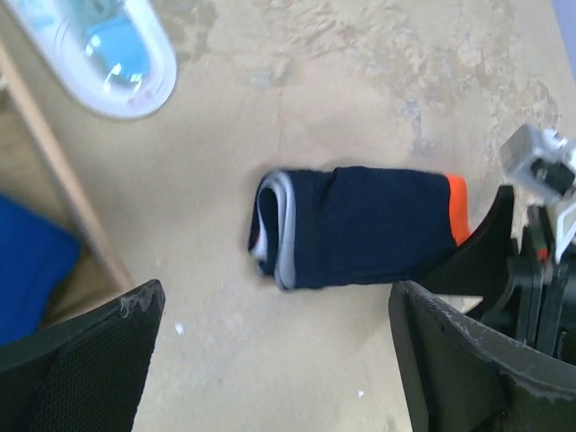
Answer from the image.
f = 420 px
<question>Check whether the width of the fabric at pixel (357,224) is under 5.4 in. Yes or no?</question>
<answer>yes</answer>
<question>Say the depth of the fabric at pixel (357,224). (in inches)</question>
<answer>12.9 in</answer>
